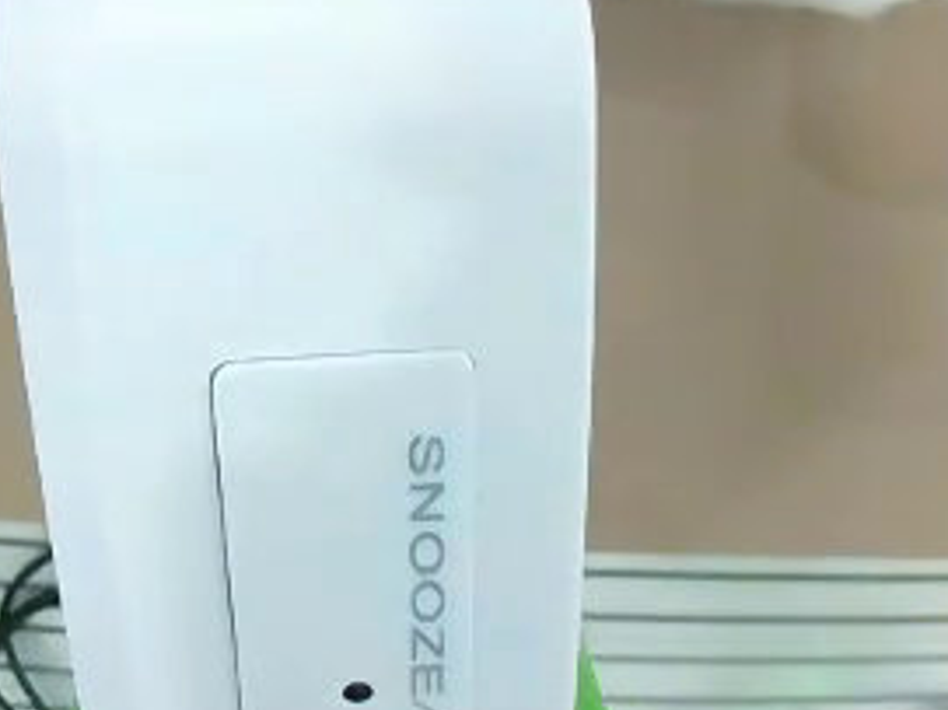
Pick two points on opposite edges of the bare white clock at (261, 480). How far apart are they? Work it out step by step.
Real size: about 4.3 cm
Edges: (39, 486), (584, 472)
Apparent size = sqrt((584 - 39)^2 + (486 - 472)^2) = 545 px
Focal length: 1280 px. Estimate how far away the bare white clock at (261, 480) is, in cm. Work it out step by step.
Depth = focal length * real size / apparent size = 1280 * 4.3 / 545 = 10.1 cm
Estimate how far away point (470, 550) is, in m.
0.101
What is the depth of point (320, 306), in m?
0.093
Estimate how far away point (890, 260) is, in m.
0.557
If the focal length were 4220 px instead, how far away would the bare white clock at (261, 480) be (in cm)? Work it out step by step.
Depth = focal length * real size / apparent size = 4220 * 4.3 / 545 = 33.3 cm
